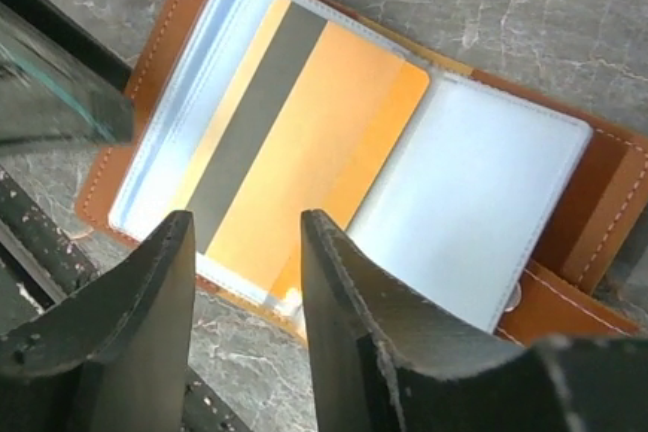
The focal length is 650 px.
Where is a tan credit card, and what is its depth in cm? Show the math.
Pixel: (324, 94)
Edge pixels: (231, 270), (355, 34)
Span in the image = √((355 − 231)² + (270 − 34)²) = 267 px
True span ≈ 8.3 cm
Depth = focal length × true span / span in the image = 650 × 8.3 / 267 = 20.2 cm
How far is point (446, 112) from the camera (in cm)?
18.1
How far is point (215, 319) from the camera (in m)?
0.238
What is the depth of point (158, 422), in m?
0.088
